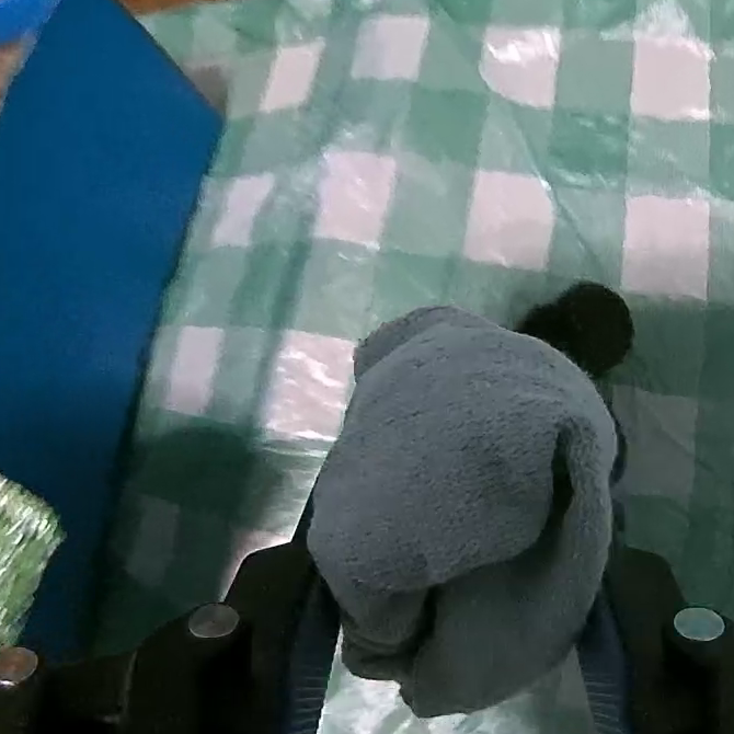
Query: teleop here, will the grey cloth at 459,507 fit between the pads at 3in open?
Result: yes
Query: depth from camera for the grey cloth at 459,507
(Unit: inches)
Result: Approximately 3in.
